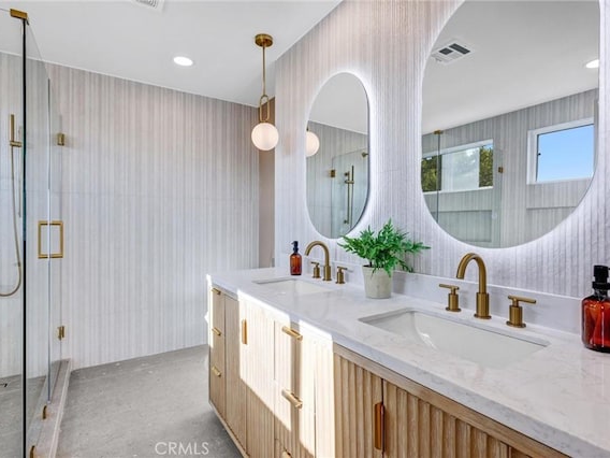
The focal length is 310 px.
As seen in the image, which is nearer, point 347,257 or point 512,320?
point 512,320

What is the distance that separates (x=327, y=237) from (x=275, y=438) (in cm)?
112

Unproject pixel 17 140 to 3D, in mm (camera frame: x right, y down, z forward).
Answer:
(-1513, -466, 1627)

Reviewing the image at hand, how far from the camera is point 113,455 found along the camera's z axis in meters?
1.67

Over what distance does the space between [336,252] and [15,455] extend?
1.84 m

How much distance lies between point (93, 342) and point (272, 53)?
2.84m

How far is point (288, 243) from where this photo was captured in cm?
240

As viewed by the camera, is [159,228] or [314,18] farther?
[159,228]

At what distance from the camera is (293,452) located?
3.82 feet

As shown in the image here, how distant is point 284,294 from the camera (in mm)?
1509

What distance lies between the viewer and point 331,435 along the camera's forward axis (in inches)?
38.8

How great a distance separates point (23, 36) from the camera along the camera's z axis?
1.60 meters

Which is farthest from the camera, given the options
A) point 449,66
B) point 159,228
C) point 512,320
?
point 159,228

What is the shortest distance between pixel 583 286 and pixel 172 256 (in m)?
3.02

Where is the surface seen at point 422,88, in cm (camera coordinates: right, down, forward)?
(53, -63, 141)

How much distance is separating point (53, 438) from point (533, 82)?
2773 mm

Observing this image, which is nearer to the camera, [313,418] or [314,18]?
[313,418]

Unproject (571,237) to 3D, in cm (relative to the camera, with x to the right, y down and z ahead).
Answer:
(82, 2, 97)

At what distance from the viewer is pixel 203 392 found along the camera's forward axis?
2301 millimetres

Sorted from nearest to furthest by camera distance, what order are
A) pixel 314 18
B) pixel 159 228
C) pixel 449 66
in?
pixel 449 66 → pixel 314 18 → pixel 159 228

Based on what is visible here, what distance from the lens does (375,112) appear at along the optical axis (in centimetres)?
166

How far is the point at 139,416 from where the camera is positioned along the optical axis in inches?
79.1

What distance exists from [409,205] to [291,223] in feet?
3.51
